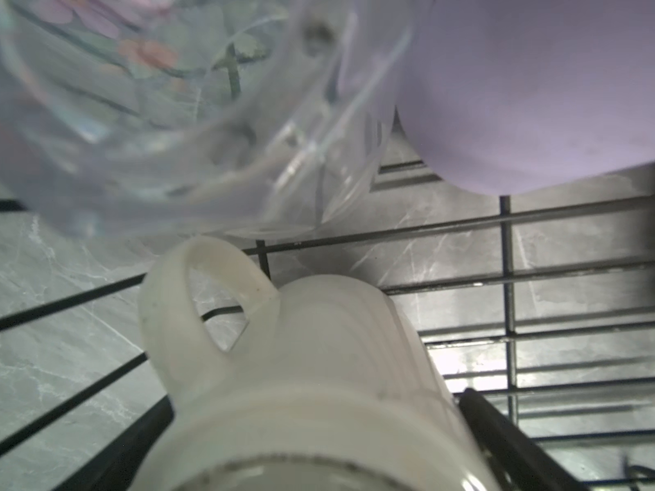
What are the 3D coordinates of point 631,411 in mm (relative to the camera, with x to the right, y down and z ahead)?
(166, 84, 150)

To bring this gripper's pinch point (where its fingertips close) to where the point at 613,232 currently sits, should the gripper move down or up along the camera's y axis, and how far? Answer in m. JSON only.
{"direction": "up", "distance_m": 0.058}

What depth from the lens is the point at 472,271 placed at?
14.4 cm

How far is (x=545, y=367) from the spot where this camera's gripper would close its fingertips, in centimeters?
13.3

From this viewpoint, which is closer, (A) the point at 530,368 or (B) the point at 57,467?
(A) the point at 530,368

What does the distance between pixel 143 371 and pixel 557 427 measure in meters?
0.240

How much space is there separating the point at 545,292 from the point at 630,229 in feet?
0.158

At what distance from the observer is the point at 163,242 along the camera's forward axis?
0.151m

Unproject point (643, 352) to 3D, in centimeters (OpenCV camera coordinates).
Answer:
(16.7, 5.3, 14.6)

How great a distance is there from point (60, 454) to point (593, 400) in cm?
32.1

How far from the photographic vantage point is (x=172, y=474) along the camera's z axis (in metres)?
0.050

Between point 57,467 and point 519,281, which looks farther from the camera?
point 57,467

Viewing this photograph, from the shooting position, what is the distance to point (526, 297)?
0.145 m

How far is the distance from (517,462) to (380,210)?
0.102m

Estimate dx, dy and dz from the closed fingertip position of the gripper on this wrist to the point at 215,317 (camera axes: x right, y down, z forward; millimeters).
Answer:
(-62, -13, 62)

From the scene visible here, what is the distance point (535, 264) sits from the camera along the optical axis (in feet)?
0.466

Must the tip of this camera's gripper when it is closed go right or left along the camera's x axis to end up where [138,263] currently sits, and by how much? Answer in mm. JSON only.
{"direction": "left", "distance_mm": 104}

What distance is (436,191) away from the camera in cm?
13.9

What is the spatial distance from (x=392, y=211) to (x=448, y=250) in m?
0.035

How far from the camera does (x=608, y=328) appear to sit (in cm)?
14.5

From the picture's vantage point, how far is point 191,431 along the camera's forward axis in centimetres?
5.3

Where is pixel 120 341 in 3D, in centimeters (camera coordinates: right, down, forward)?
(-12.2, 5.3, 16.1)

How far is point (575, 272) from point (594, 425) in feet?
0.276

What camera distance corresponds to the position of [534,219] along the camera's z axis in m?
0.139

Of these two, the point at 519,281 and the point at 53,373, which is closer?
the point at 519,281
